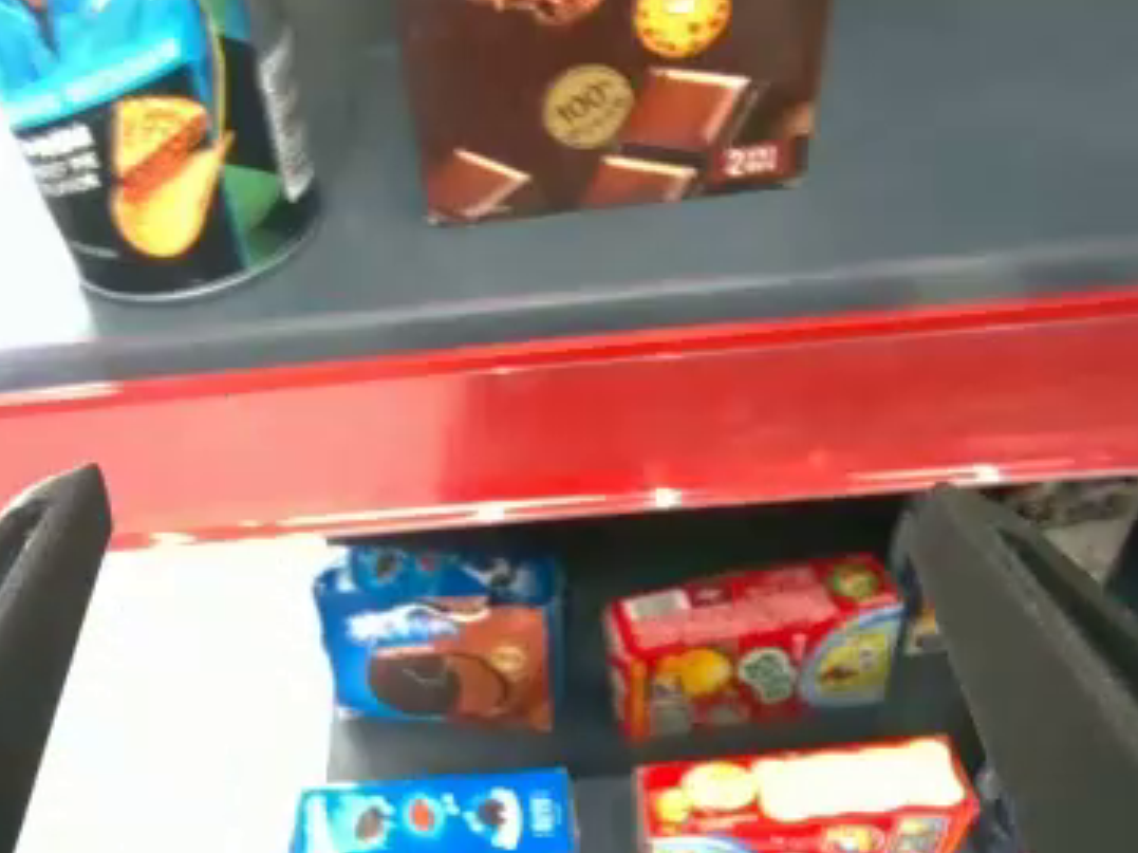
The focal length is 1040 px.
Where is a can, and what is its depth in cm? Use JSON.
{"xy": [134, 71], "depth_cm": 21.0}
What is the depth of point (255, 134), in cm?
22.9
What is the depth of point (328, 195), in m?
0.266
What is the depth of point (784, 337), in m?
0.221
